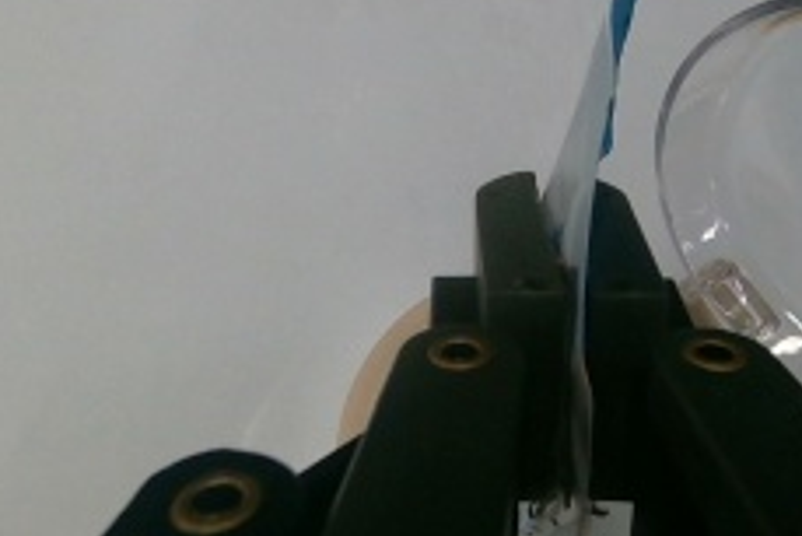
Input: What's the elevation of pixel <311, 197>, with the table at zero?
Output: 0.0 centimeters.
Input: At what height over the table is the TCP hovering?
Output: 14.9 centimeters.
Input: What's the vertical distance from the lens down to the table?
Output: 25.1 centimeters.
